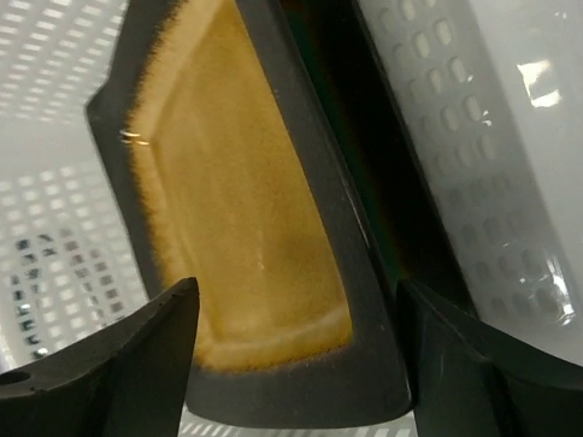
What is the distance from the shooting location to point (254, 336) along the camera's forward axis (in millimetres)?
207

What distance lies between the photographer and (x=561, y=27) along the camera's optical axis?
0.157 m

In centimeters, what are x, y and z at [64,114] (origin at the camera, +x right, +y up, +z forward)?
(-14.7, 6.7, 30.7)

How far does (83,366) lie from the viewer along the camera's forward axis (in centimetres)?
8.2

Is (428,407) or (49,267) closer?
(428,407)

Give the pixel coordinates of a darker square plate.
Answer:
(324,93)

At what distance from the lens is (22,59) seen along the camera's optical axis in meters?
0.247

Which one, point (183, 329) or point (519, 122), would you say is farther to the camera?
point (519, 122)

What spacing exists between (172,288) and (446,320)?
75 millimetres

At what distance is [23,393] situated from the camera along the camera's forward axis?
0.063 m

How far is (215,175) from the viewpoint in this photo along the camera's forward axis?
0.706 feet

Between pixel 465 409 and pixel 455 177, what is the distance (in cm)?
11.0

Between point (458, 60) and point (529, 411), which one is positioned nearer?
point (529, 411)

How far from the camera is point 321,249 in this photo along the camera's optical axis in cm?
16.6

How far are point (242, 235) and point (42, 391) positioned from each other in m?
0.144

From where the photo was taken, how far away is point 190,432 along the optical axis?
0.904ft

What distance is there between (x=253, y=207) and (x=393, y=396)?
97 mm

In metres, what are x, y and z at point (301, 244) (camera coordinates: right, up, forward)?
(0.004, -0.010, 0.175)
